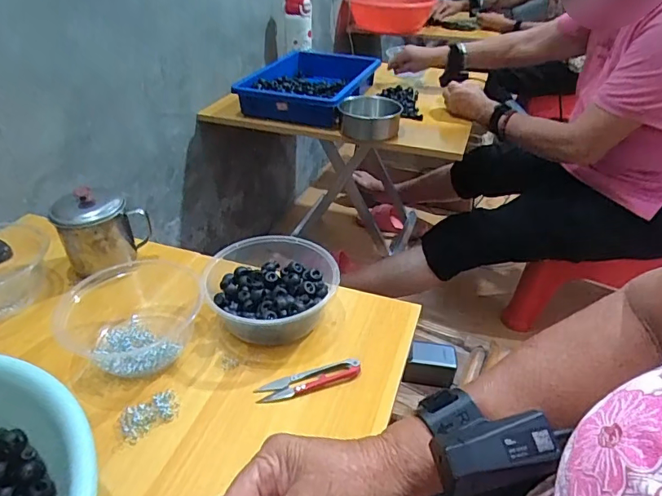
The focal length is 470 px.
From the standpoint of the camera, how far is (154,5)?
84.7cm

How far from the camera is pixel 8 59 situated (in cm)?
63.2

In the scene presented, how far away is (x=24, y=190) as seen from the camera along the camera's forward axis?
683 millimetres

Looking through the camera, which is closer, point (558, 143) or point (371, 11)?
point (558, 143)

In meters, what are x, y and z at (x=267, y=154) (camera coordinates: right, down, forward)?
(-0.188, -0.278, 1.397)

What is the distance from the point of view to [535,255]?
1.02 metres

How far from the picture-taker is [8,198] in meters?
0.66

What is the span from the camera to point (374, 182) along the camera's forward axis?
5.298ft

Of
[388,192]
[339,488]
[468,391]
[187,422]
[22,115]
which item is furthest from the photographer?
[388,192]

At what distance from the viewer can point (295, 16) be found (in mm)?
1152

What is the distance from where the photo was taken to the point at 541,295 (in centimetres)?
118.1

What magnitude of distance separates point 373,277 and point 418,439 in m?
0.81

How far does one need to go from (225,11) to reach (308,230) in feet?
2.13

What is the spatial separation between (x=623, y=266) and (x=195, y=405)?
953 millimetres

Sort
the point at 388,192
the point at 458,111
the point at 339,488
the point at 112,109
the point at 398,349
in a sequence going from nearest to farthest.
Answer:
1. the point at 339,488
2. the point at 398,349
3. the point at 112,109
4. the point at 458,111
5. the point at 388,192

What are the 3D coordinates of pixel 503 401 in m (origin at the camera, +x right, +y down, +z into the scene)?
(0.113, 0.101, 0.308)

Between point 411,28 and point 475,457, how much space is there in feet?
5.57

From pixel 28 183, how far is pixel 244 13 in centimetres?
64.7

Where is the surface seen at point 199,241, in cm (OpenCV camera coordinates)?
(-31.0, -1.6, 110.3)

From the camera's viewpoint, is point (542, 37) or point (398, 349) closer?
point (398, 349)

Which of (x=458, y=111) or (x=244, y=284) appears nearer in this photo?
(x=244, y=284)

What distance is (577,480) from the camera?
0.669 feet

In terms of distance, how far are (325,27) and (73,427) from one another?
1.40 meters
